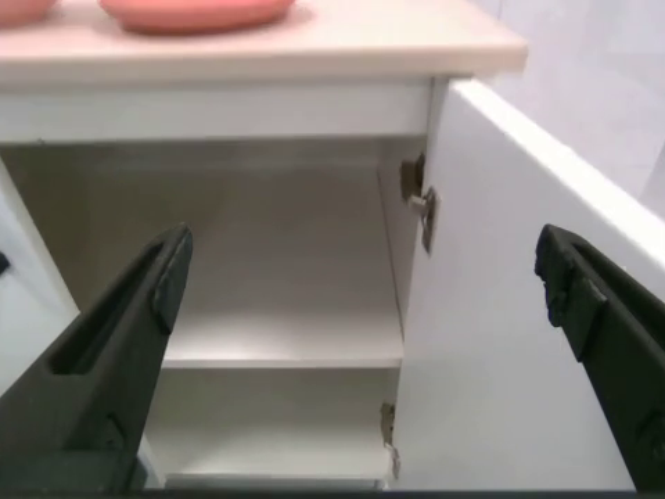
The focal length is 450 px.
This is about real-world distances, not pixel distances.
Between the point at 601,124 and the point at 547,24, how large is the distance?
266 millimetres

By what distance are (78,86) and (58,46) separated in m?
0.038

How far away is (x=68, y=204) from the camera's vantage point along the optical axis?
0.808 m

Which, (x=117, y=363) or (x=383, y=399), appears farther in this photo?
(x=383, y=399)

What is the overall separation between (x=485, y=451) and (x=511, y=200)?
197mm

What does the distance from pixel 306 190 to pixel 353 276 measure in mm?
239

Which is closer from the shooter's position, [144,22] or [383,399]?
[144,22]

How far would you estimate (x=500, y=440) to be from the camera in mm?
306

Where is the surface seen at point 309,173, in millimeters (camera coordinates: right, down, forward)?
(-45, -145, 876)

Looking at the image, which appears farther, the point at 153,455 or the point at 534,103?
the point at 534,103

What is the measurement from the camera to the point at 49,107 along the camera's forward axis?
34.2 cm

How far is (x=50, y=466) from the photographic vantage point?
6.0cm

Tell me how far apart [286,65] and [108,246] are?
53.7cm

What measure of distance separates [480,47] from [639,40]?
0.801 m

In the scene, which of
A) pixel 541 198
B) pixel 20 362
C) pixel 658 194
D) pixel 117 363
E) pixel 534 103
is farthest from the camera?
pixel 658 194

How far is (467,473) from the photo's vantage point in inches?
14.89

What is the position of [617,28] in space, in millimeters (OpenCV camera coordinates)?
(551, -429, 867)

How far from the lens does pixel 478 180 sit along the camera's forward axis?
0.972 feet

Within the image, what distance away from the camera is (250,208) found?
2.616 feet

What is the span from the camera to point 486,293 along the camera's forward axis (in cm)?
30.5

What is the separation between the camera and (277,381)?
2.710 ft

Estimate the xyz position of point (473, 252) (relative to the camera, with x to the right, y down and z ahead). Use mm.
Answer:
(99, 3, 320)

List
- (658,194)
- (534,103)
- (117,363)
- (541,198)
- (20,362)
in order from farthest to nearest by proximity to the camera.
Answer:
(658,194)
(534,103)
(20,362)
(541,198)
(117,363)
